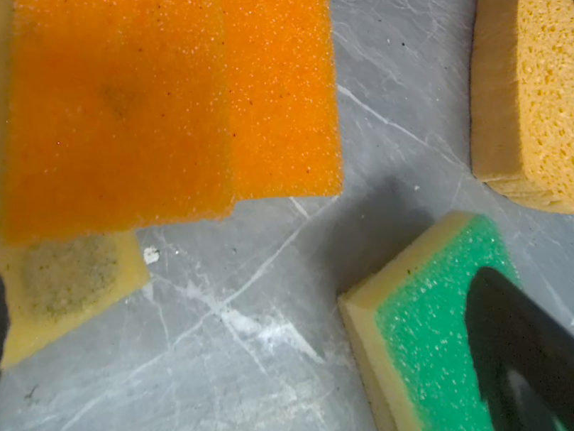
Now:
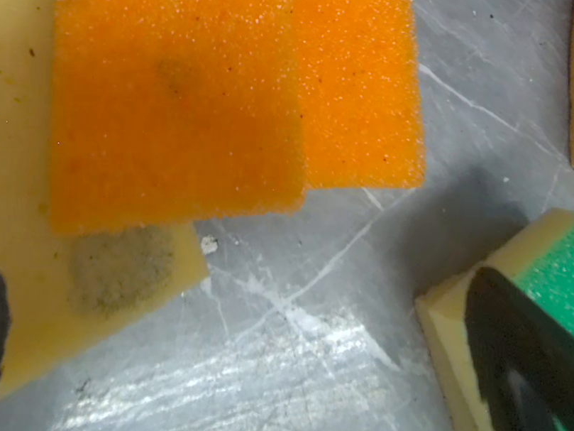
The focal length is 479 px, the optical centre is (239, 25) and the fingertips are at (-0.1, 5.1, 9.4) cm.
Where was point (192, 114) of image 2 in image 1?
[135, 133]
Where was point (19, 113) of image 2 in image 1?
out of view
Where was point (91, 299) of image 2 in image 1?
[41, 306]
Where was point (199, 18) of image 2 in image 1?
[141, 50]
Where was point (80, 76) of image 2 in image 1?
[33, 102]
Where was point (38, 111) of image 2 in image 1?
out of view
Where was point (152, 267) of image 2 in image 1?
[98, 274]
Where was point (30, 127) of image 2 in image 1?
out of view
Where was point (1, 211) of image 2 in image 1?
out of view
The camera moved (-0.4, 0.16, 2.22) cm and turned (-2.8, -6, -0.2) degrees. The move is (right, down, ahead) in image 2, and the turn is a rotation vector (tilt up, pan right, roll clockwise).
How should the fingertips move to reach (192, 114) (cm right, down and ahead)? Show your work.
In image 1: (135, 133)
Lens distortion: small
Without the rotation = (135, 133) rotated by (2.8, 6, 0.2) degrees = (187, 107)
Shift in y = 107 - 114 = -7 px, too small to triangulate
Depth: about 12.8 cm
Right of the camera: about -1.2 cm
Down from the camera: about 2.2 cm
From the fingertips = (right, down, depth) - fingertips = (-1.2, 2.2, 12.8) - (-0.1, 5.1, 9.4) = (-1.1, -2.9, 3.4) cm
Is that point where the fingertips would close? no
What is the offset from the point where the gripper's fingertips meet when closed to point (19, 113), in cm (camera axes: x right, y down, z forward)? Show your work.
In image 1: out of view, so can't triangulate
Depth: about 13.4 cm
Right of the camera: about -6.1 cm
Down from the camera: about 2.3 cm
From the fingertips = (right, down, depth) - fingertips = (-6.1, 2.3, 13.4) - (-0.1, 5.1, 9.4) = (-6.0, -2.8, 4.0) cm
Is that point where the fingertips would close? no
